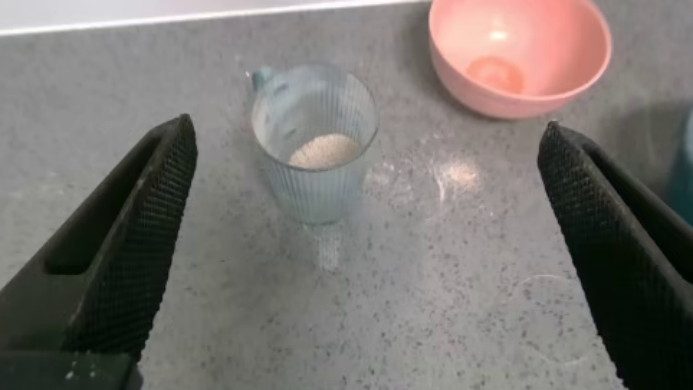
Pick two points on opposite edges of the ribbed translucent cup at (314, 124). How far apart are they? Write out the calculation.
Real size ≈ 12.0 cm
Endpoints: (314, 65), (314, 222)
Size in the image = 222 - 65 = 157 px
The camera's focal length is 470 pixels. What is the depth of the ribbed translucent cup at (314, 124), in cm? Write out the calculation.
Distance from the camera = focal length × real size / size in the image = 470 × 12.0 / 157 = 35.9 cm
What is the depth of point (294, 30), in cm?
47.8
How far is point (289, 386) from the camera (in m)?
0.315
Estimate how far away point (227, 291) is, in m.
0.348
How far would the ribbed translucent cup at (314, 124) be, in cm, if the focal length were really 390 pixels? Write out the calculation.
Distance from the camera = focal length × real size / size in the image = 390 × 12.0 / 157 = 29.8 cm
